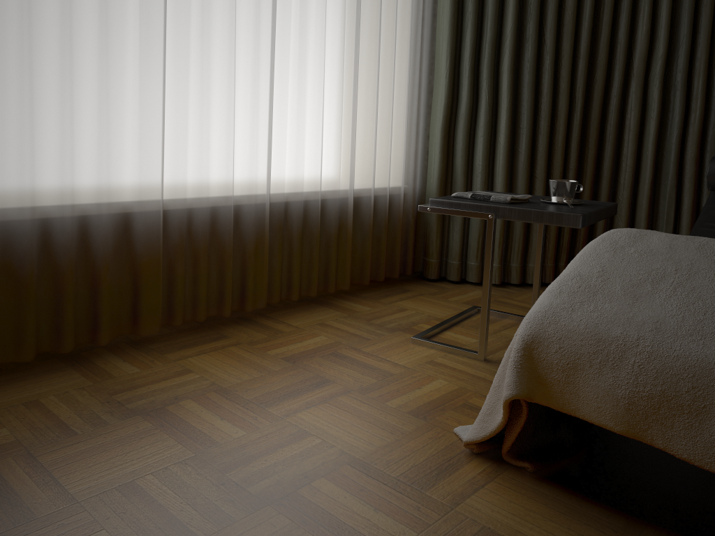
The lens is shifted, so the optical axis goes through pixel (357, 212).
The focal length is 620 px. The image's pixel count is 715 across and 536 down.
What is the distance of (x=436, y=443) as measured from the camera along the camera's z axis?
58.4 inches

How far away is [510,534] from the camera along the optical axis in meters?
1.15

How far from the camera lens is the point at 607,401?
1186 mm

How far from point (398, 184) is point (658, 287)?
5.62ft

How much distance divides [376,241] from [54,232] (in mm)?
1469

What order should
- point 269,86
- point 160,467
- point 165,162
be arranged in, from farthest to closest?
point 269,86, point 165,162, point 160,467

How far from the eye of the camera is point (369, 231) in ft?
9.21

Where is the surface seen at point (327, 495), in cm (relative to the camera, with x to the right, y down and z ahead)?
(-6, 57, 125)

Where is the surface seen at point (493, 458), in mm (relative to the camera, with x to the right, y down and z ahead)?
(314, 568, 1425)

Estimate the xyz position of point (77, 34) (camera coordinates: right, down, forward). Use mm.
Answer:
(-819, -520, 1802)

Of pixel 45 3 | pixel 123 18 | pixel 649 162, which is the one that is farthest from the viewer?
pixel 649 162

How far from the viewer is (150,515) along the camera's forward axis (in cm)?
116

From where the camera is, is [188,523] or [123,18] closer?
[188,523]

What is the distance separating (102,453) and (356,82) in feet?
5.78

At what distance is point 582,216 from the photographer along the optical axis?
185cm

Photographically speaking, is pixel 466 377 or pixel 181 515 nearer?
pixel 181 515

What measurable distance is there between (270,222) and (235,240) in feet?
0.58

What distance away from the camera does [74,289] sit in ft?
6.10

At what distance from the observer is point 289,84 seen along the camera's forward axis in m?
2.42

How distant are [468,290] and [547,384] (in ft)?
5.58

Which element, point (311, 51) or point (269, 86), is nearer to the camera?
point (269, 86)

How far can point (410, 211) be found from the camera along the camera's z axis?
303 centimetres

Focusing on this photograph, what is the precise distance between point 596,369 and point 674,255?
0.39 metres
